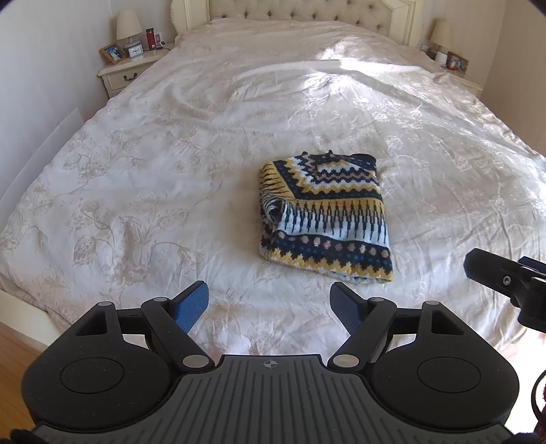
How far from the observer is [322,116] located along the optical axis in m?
0.621

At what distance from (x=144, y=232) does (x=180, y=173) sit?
0.467 feet

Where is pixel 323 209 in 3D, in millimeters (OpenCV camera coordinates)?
(74, -29, 392)

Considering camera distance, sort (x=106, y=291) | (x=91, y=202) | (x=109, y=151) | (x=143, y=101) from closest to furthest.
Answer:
(x=106, y=291) < (x=91, y=202) < (x=109, y=151) < (x=143, y=101)

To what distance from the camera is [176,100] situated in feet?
2.119

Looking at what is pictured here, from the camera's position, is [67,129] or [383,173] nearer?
[383,173]

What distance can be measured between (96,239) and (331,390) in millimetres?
427

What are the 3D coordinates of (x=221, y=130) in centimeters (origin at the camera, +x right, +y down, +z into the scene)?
(-12.7, -23.0, 56.6)

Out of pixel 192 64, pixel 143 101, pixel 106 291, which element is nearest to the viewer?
pixel 106 291

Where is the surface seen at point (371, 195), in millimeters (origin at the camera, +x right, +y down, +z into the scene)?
(160, -54, 406)

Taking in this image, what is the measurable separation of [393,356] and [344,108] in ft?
2.387

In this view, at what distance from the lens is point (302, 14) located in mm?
1223

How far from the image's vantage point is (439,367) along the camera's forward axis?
0.169 feet

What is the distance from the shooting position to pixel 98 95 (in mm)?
1186

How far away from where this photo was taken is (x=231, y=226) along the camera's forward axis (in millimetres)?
405

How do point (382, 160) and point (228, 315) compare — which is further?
point (382, 160)

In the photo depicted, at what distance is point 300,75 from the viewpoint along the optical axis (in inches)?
31.00

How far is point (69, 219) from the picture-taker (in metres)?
0.349

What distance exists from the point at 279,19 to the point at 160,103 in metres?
1.220

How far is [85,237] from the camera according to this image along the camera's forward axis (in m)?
0.341

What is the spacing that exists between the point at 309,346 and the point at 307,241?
14.6 centimetres

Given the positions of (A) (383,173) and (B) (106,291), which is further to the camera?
(A) (383,173)

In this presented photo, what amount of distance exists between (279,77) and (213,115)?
13.16 inches
